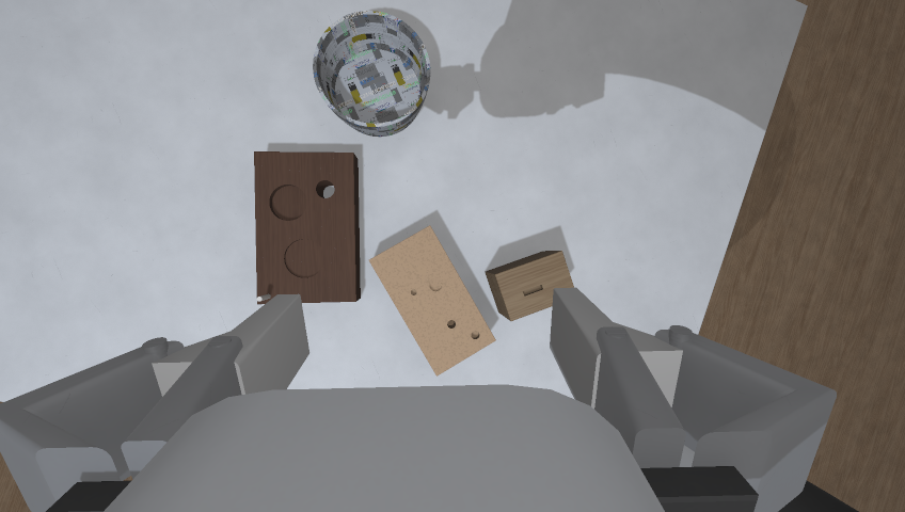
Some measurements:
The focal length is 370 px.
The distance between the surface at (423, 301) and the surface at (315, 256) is 127 mm.
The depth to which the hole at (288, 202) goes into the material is 8 mm.
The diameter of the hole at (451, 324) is 9 mm.
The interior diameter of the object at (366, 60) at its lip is 111 mm.
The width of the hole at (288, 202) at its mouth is 39 mm.
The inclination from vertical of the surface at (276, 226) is 90 deg.
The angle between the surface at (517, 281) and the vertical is 90 deg.
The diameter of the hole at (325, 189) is 20 mm.
